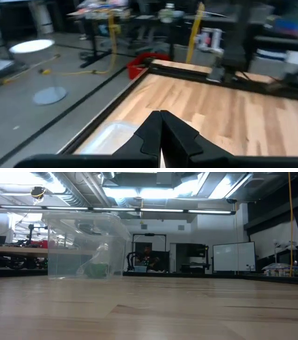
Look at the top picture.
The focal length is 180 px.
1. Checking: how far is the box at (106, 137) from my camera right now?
Roughly 57.2 cm
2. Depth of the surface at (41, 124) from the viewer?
Roughly 189.3 cm
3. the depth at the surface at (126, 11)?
Roughly 253.6 cm
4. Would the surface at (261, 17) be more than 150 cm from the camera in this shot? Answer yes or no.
No
